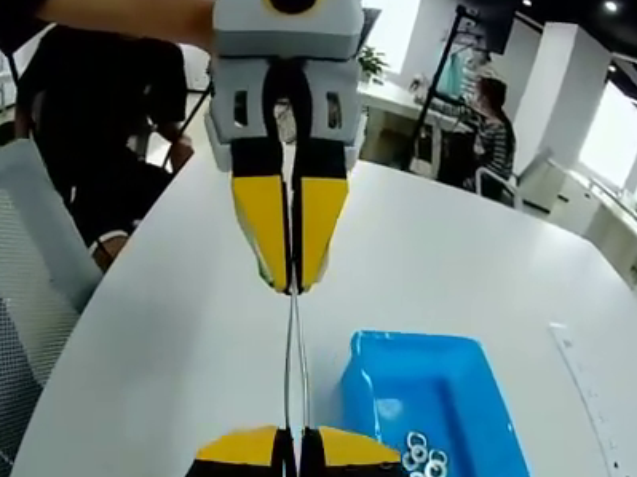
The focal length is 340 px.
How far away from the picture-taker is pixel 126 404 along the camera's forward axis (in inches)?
7.56

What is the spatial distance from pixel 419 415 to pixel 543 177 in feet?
10.172

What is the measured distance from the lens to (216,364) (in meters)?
0.245

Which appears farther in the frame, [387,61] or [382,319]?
[387,61]

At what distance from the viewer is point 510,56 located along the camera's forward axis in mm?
3514

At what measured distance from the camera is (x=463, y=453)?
0.708 feet

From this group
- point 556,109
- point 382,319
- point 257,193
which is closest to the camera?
point 257,193

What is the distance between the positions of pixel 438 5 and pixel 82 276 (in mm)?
4712

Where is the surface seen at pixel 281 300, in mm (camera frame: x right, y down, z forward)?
(-36, 61, 323)

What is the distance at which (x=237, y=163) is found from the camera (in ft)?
0.460

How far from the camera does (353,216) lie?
0.508 meters

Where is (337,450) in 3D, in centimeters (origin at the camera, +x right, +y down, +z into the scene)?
(0.6, 6.1, 8.4)

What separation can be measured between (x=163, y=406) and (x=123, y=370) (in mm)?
45

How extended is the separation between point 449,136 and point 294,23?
237.7 centimetres

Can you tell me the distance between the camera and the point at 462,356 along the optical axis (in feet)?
0.867

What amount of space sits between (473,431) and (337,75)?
27.9cm

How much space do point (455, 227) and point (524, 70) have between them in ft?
15.061

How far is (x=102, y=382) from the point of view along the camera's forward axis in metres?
0.199

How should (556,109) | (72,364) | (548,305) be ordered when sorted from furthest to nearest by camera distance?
1. (556,109)
2. (548,305)
3. (72,364)

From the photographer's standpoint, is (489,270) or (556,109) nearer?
(489,270)

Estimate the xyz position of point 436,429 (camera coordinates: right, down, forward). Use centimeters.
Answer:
(10.1, 15.6, 23.5)

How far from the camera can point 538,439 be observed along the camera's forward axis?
0.240 m

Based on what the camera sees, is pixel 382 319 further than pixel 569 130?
No
